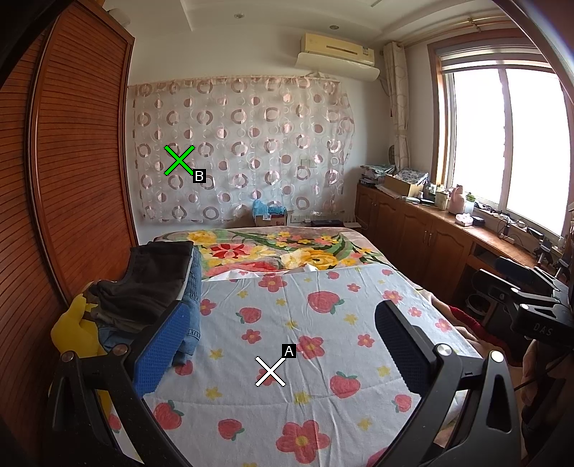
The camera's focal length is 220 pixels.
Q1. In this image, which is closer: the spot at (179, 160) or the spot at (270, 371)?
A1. the spot at (270, 371)

